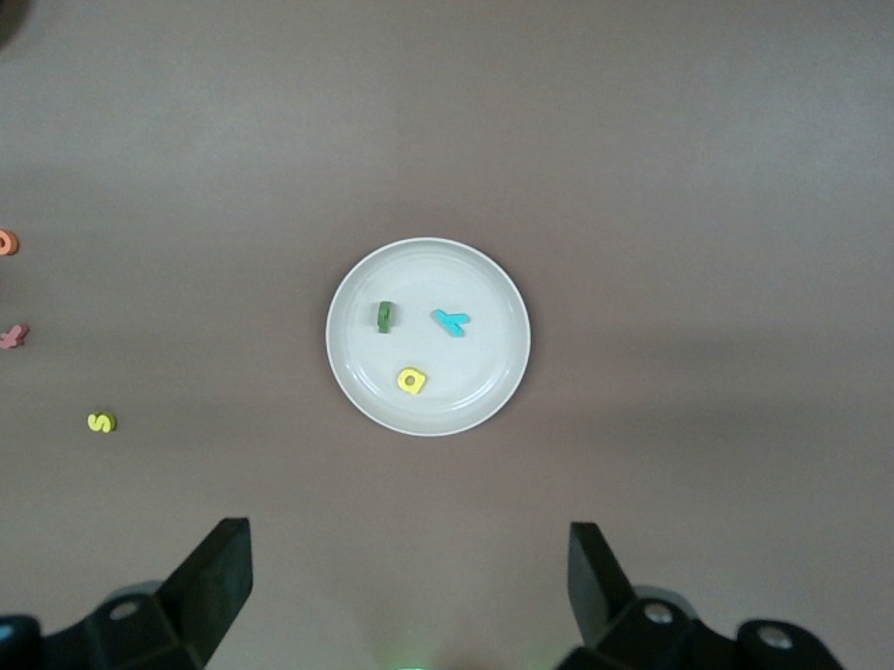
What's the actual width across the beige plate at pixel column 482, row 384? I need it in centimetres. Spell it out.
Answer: Twenty centimetres.
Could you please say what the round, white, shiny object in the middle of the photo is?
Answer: It is a plate.
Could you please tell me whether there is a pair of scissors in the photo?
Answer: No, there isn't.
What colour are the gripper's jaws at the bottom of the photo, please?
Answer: The gripper's jaws are black.
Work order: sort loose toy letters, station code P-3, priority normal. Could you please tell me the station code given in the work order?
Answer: P-3
